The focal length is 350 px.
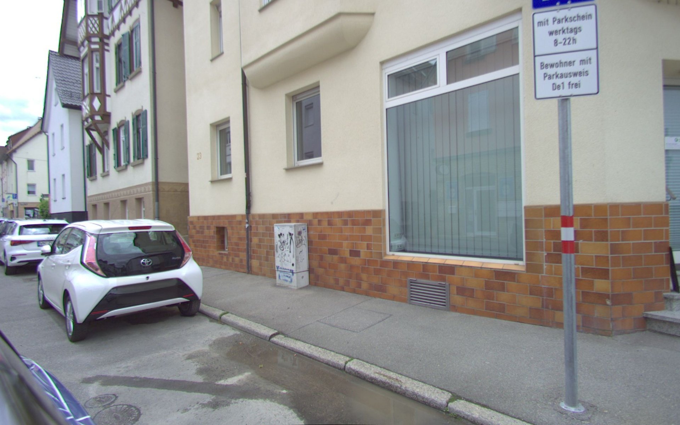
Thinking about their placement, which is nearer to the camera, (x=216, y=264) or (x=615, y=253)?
(x=615, y=253)

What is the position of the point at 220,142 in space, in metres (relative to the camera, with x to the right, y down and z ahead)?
(-2.99, -1.75, 9.21)

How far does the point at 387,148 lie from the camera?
5.33m

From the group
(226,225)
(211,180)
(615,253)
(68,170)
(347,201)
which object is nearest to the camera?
(615,253)

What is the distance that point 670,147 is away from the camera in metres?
3.53

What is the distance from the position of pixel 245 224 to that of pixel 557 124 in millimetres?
6206

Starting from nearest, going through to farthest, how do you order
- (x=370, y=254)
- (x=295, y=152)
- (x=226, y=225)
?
(x=370, y=254), (x=295, y=152), (x=226, y=225)

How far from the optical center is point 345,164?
5890 millimetres

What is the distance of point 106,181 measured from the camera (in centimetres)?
1590

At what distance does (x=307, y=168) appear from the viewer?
6.56 metres

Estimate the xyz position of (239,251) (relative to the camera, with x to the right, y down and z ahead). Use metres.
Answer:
(-2.18, 0.91, 8.12)

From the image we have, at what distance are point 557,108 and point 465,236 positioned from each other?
75.7 inches

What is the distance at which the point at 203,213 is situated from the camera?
373 inches

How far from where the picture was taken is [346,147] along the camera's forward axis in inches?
231

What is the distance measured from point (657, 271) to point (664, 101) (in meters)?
1.66

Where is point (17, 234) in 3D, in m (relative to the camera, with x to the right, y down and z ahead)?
(-8.32, 0.60, 9.27)

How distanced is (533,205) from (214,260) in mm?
7240

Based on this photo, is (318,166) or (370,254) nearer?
(370,254)

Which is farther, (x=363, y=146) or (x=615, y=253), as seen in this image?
(x=363, y=146)

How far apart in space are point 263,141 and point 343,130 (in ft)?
7.55

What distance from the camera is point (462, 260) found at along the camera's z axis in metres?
4.51

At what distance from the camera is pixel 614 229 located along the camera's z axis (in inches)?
135

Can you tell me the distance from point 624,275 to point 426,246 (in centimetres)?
236
